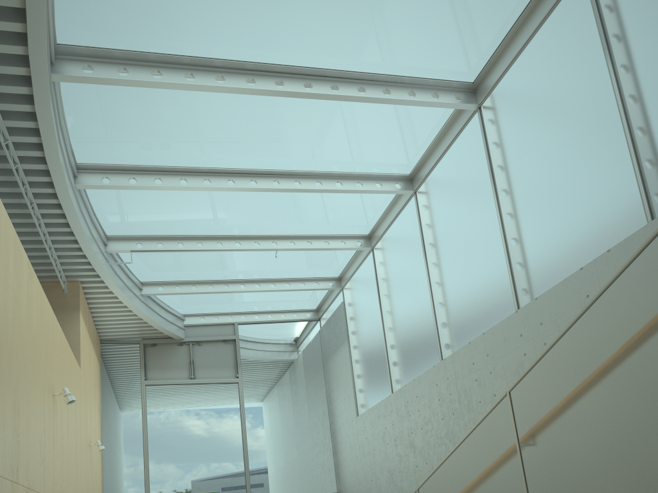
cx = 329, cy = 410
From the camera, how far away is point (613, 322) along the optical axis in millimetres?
2613

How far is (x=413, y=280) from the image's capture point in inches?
317

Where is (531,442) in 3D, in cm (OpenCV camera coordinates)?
(120, 19, 323)

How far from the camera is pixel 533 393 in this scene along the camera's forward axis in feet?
10.5

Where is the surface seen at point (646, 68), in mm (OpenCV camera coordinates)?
(2433, -2617, 4181)

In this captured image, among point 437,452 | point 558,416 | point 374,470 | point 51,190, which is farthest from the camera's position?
point 374,470

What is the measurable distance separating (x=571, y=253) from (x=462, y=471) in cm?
248

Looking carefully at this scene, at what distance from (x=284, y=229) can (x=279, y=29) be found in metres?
3.76

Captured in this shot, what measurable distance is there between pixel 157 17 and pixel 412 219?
169 inches

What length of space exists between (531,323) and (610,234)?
116cm

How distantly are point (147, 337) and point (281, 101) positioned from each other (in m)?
6.61

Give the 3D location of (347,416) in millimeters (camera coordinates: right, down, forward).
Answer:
(370, 132, 11016)

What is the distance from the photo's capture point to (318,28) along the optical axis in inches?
202

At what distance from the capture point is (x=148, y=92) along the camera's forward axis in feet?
18.2

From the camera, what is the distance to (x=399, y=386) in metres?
8.68

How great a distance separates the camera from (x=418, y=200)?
7.80 metres

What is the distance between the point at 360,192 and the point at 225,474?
6212 millimetres

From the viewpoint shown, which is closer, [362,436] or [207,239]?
[207,239]

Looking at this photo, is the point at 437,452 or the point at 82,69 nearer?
the point at 82,69

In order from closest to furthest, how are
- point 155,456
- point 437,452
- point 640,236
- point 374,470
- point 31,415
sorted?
1. point 640,236
2. point 31,415
3. point 437,452
4. point 374,470
5. point 155,456

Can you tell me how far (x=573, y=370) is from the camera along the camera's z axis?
288 cm

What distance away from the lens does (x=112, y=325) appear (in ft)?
34.1

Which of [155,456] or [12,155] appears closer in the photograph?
[12,155]
